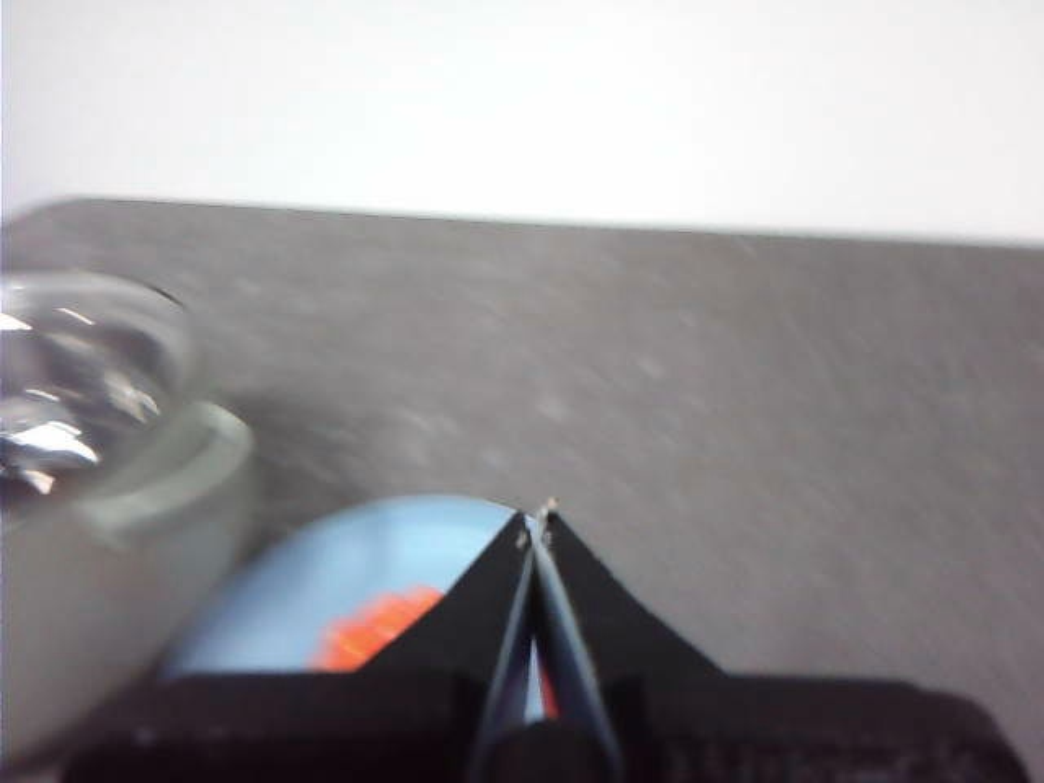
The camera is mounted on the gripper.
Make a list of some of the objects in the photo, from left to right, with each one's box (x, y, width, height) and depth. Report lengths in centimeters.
1. silver metal pot: [0, 272, 253, 487]; 29.3 cm
2. blue plate: [165, 496, 349, 181]; 37.4 cm

